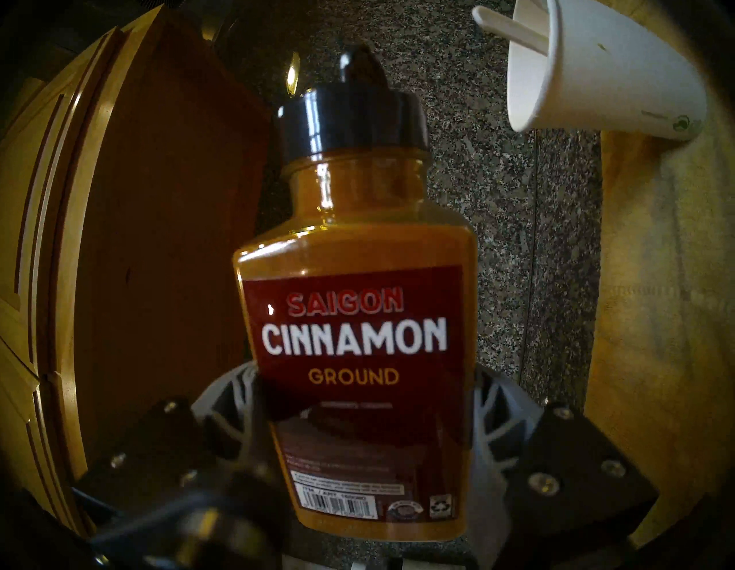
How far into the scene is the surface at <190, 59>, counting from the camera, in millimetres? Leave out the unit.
285
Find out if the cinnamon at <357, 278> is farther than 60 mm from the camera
Yes
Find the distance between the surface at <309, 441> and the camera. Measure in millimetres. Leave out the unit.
94
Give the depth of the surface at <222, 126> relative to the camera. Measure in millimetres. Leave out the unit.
374
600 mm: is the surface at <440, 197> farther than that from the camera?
No
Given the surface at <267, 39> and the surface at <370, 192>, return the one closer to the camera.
surface at <370, 192>
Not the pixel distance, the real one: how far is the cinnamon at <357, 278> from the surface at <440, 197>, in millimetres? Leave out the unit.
384
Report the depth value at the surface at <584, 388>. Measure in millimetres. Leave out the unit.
225
